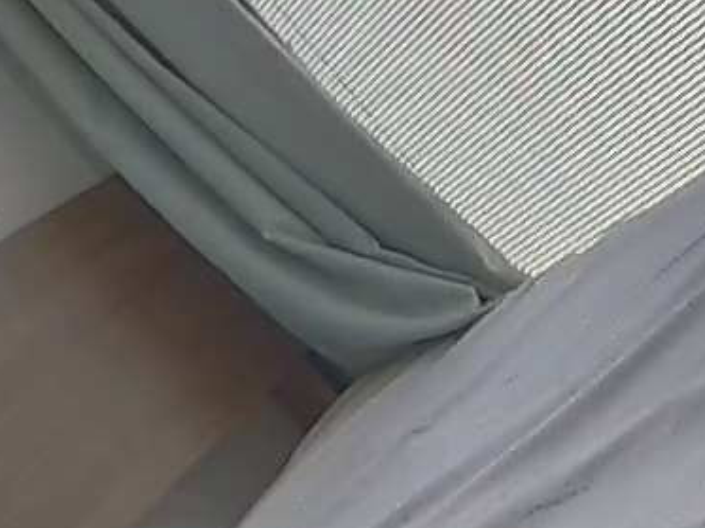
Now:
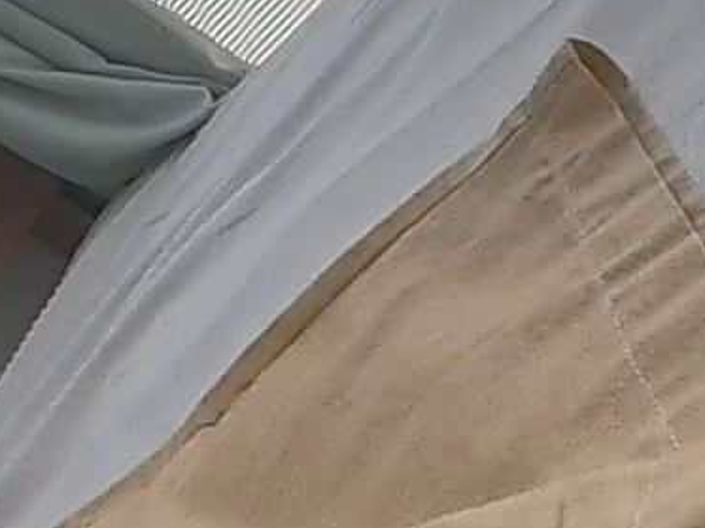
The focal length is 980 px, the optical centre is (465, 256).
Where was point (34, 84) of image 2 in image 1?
[303, 255]
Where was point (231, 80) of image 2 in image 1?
[501, 286]
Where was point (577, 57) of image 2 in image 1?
out of view
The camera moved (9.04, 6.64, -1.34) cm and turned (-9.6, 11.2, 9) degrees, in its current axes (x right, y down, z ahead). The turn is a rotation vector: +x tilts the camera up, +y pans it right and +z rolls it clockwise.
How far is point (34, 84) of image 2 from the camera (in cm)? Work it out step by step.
In image 1: (303, 255)
Lens distortion: too large to triangulate
Depth by eye: about 120.6 cm
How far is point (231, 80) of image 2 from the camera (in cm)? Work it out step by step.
In image 1: (501, 286)
Lens distortion: small
Without the rotation = (501, 286) rotated by (9.6, -11.2, -9) degrees = (299, 130)
Shift in x = 299 - 231 = 68 px
Pixels from centre = 299 - 465 = -166 px
Depth = (focal length * move right - pixels from centre * move ahead) / shift = (980 * 9.04 - (-166) * (-1.34)) / 68 = (8859.2 - 222.44) / 68 = 8636.76 / 68 = 127.0 cm
